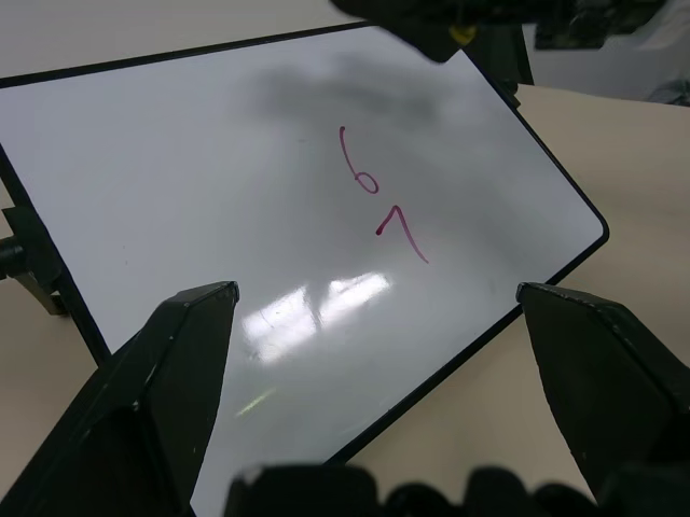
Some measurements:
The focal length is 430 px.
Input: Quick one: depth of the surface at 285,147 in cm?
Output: Close to 22.5 cm.
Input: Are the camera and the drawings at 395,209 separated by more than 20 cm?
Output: Yes
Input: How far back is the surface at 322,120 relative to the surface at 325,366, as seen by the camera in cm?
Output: Something like 5.5 cm.
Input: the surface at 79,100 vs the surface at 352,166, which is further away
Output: The surface at 352,166 sits farther back.
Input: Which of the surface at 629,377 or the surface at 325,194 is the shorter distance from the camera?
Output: The surface at 629,377, by the look of it.
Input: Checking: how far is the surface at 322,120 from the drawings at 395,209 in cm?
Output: It comes to 6.6 cm.
